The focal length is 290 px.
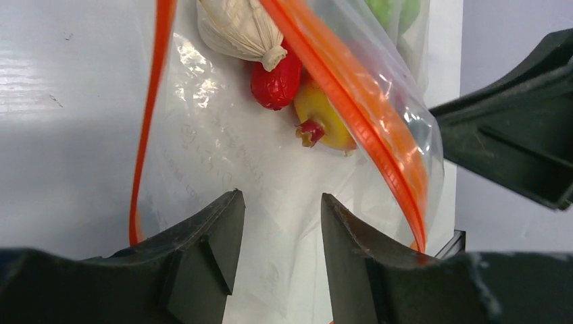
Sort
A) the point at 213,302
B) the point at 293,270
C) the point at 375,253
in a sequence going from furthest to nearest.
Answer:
the point at 293,270
the point at 213,302
the point at 375,253

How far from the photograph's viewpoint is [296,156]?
22.0cm

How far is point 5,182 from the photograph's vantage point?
0.11 metres

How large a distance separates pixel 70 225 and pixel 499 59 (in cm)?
60.1

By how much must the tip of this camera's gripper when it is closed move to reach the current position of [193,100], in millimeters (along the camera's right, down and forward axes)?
(-48, -52, 9)

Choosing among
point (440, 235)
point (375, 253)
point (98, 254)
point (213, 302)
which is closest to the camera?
point (375, 253)

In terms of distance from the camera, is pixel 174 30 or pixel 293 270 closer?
pixel 174 30

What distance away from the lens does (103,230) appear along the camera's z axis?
0.433 ft

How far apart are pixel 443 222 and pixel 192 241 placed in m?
0.52

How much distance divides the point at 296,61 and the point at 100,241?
0.14 metres

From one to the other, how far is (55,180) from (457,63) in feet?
1.82

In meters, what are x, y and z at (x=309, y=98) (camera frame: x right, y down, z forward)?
(0.012, -0.043, 0.186)

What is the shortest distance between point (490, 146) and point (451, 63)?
36.1 cm

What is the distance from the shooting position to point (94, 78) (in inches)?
4.94

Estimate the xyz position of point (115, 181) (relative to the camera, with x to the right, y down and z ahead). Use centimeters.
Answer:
(-8.0, 0.7, 13.4)

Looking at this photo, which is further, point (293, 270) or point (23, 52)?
point (293, 270)

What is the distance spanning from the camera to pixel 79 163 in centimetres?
12.4

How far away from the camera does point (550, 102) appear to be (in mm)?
151

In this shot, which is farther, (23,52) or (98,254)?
(98,254)

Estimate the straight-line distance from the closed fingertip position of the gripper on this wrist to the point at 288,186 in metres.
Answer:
0.07

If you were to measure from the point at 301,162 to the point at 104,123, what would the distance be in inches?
5.21

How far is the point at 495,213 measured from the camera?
1.795 ft

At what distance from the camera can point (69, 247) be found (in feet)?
0.41

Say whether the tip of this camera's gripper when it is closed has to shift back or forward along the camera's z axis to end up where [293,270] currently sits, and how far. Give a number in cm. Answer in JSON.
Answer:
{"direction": "forward", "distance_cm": 7.8}

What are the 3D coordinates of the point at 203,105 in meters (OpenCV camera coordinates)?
(-0.048, -0.033, 0.163)

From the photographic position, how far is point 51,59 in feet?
0.38

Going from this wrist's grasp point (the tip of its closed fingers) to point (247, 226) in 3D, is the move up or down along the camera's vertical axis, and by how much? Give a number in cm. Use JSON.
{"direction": "down", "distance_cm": 2.3}
